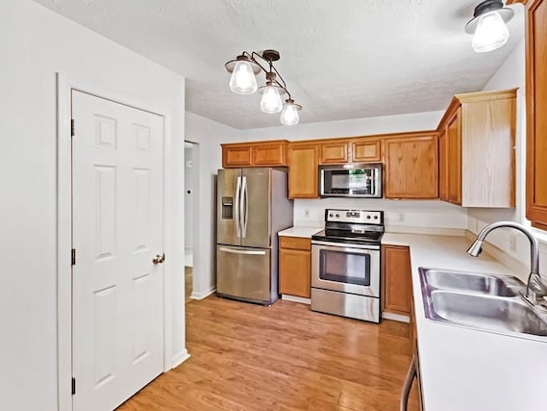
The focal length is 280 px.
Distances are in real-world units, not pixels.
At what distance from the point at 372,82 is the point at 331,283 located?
7.12 feet

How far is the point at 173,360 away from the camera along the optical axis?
2.30 meters

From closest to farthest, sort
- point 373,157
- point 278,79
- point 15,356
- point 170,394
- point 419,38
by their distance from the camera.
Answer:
point 15,356, point 419,38, point 170,394, point 278,79, point 373,157

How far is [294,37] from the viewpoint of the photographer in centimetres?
171

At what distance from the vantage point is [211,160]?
3.92 m

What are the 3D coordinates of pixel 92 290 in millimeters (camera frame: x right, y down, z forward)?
(-1104, 519, 1752)

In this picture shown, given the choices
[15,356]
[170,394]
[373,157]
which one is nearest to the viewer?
[15,356]

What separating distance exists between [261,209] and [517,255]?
2.50 meters

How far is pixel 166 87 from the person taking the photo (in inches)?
87.5

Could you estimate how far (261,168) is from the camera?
137 inches

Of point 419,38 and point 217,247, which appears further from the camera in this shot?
point 217,247

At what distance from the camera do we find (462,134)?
1.80 meters

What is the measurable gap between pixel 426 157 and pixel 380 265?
53.1 inches

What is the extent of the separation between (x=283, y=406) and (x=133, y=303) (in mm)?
1250

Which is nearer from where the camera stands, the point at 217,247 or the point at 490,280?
the point at 490,280

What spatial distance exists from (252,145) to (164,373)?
2768 millimetres

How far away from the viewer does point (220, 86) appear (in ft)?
8.44

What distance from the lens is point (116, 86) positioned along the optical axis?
6.10ft

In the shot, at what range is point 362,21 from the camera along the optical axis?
1.54m

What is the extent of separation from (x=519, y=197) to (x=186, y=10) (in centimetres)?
223

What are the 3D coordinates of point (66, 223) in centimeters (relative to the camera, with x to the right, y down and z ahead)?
(-116, 10, 161)

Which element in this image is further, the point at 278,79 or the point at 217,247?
the point at 217,247

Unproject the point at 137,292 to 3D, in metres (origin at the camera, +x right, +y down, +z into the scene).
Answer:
(-0.96, 0.62, 2.03)
